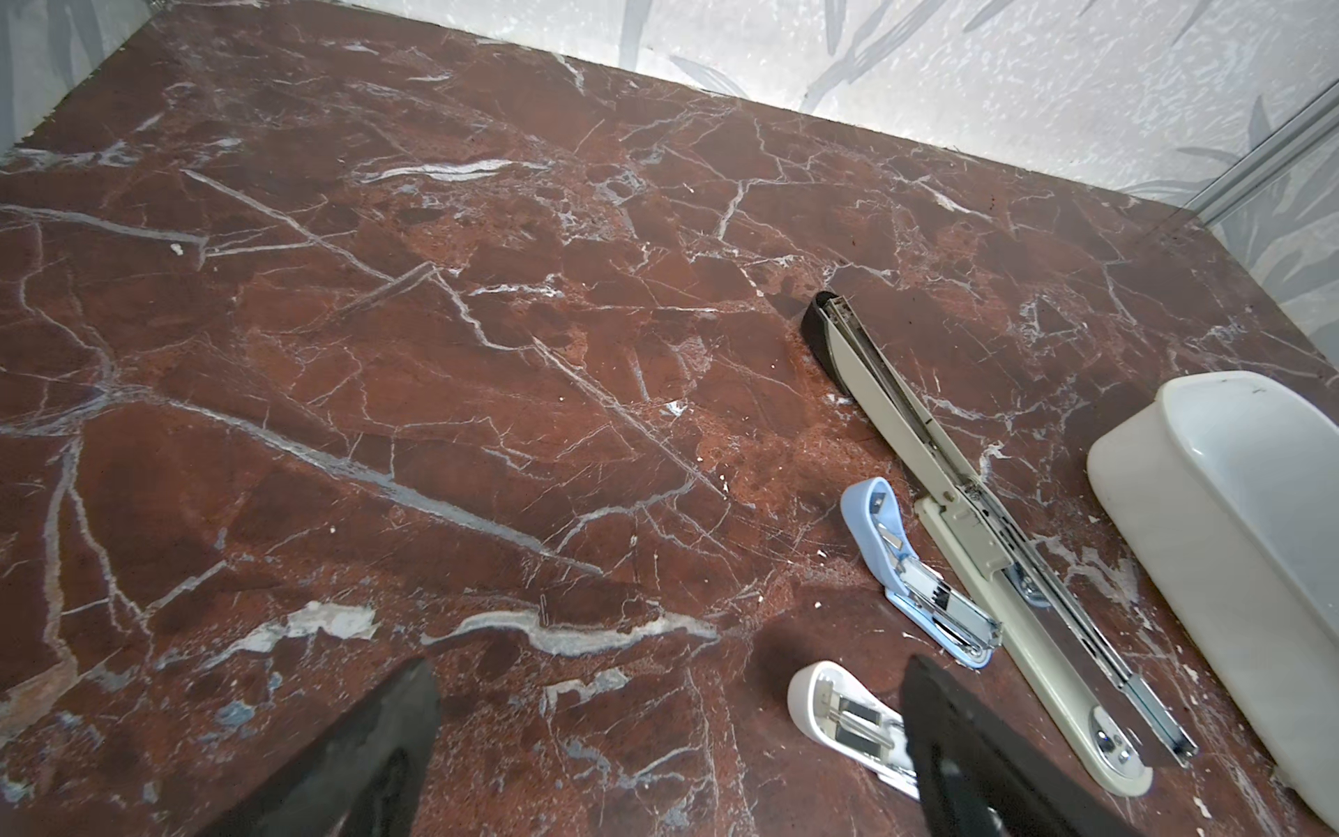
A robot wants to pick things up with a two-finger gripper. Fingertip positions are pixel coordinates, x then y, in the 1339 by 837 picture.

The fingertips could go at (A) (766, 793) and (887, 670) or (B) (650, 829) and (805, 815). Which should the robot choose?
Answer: A

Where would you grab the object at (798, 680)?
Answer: [[831, 792], [843, 657]]

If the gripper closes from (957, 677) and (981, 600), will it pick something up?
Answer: No

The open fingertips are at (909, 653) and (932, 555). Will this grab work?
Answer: Yes

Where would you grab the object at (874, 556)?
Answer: [[888, 619], [913, 544]]

